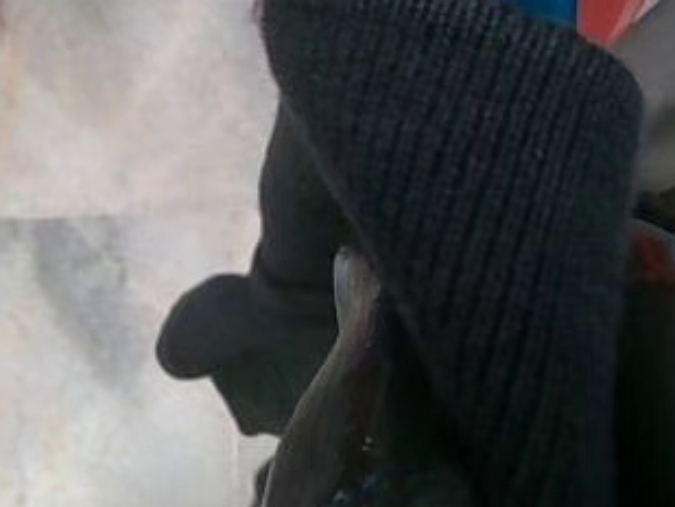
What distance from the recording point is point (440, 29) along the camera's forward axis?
60 millimetres

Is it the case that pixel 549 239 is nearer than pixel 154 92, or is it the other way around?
pixel 549 239

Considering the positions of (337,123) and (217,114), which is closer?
(337,123)

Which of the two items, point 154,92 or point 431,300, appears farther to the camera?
point 154,92

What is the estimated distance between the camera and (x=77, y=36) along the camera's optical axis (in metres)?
0.880

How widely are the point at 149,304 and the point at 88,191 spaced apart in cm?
12.3

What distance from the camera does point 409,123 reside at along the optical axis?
0.060m

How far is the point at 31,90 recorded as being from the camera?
87.2 centimetres

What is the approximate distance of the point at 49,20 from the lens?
0.884m

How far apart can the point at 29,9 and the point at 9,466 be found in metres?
0.423

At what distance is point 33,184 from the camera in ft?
2.807

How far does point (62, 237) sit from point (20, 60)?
18.1 cm

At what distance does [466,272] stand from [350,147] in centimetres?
1.2

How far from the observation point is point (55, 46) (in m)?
0.879

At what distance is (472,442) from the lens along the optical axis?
5.7 centimetres

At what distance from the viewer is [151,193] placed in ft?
2.795

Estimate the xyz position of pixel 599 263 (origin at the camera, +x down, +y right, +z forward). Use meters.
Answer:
(0.001, 0.018, 0.061)

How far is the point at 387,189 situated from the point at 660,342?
23mm

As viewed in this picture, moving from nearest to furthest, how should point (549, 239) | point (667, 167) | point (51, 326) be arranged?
point (549, 239)
point (667, 167)
point (51, 326)

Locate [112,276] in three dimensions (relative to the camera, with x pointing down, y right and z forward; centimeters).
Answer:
(1.9, -20.0, 83.7)

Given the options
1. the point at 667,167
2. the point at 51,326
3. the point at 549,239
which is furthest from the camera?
the point at 51,326

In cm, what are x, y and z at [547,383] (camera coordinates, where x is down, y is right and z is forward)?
(0.8, 1.3, 5.7)

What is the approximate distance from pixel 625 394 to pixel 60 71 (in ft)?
2.893
